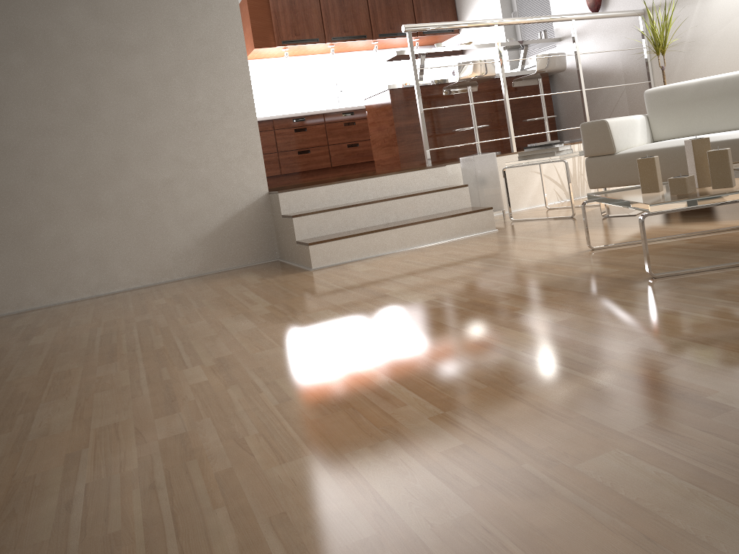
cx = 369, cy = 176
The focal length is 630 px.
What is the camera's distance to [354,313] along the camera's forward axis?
7.50ft

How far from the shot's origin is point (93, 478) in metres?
1.23

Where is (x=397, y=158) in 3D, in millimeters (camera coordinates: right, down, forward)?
(263, -167, 5984)

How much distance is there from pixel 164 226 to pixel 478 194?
6.85ft

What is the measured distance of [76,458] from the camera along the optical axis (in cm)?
134

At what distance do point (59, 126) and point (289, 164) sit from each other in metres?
3.67

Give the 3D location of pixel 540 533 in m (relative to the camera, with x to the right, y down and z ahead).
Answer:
(0.23, 0.48, 0.84)

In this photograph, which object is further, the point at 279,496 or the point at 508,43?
the point at 508,43

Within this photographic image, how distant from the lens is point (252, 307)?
268 centimetres

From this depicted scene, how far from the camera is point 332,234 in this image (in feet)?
12.2

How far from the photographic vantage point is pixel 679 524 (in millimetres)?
818

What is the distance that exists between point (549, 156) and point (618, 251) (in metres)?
1.51

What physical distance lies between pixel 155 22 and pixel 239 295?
1.92 metres

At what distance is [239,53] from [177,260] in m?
1.38

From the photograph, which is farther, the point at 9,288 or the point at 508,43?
the point at 508,43

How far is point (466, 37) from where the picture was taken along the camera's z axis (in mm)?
8084

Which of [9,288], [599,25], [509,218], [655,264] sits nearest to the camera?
[655,264]

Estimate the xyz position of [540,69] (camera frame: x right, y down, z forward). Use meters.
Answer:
(1.59, -0.99, 5.86)

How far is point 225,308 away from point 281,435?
5.03ft

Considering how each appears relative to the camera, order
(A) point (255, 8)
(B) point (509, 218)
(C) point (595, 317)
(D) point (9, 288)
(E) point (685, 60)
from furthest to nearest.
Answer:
(A) point (255, 8) > (E) point (685, 60) > (B) point (509, 218) > (D) point (9, 288) > (C) point (595, 317)

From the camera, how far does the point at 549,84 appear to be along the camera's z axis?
21.7ft

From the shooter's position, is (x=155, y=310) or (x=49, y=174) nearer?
(x=155, y=310)

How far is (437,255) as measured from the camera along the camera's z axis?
3309 mm
